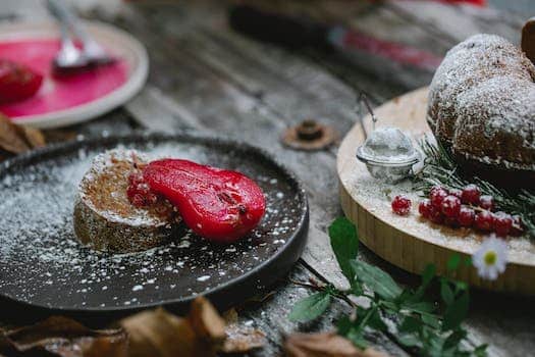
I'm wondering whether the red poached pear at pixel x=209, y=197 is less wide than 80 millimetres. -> Yes
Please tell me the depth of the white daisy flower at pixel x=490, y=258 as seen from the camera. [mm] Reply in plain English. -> 736 millimetres or so.
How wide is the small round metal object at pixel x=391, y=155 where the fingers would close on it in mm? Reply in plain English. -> About 40 millimetres.
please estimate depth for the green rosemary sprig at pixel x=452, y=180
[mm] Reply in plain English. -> 836 millimetres.
